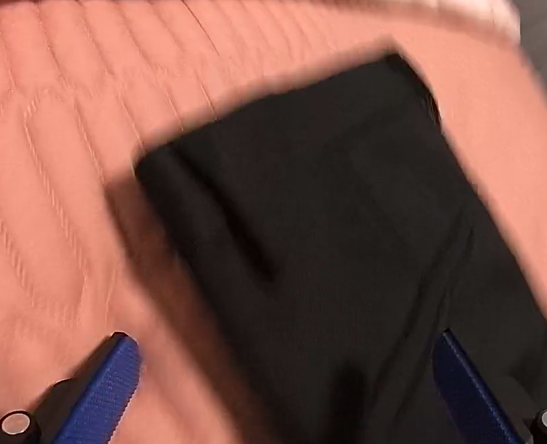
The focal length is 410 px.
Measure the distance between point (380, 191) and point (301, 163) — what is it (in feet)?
0.134

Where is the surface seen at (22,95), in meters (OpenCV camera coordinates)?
(-0.079, -0.039, 0.107)

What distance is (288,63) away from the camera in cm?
19.8

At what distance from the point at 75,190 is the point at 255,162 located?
0.055 m

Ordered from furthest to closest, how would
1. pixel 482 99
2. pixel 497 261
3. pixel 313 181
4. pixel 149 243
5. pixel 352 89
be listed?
pixel 482 99, pixel 497 261, pixel 352 89, pixel 313 181, pixel 149 243

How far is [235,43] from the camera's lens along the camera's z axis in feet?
0.582

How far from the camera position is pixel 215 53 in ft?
0.548

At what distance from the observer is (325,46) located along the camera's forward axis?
227 millimetres

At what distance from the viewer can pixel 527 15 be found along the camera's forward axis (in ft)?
3.984

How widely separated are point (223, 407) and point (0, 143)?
10.1 centimetres

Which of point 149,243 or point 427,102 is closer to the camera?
point 149,243

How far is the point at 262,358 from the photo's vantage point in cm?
10.8

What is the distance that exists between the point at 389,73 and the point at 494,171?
0.669 ft

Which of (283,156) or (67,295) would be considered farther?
(283,156)

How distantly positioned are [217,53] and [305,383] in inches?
5.38

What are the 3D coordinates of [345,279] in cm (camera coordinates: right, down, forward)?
(2.4, 1.9, 13.3)

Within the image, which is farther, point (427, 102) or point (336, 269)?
point (427, 102)

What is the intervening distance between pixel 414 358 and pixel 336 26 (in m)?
0.212

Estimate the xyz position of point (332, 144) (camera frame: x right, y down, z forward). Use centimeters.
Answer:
(2.2, -2.9, 15.1)

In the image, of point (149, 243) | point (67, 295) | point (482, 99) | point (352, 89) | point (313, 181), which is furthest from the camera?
point (482, 99)

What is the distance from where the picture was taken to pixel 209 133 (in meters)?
0.116

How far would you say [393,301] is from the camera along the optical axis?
5.69 inches

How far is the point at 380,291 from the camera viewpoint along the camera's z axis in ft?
0.464
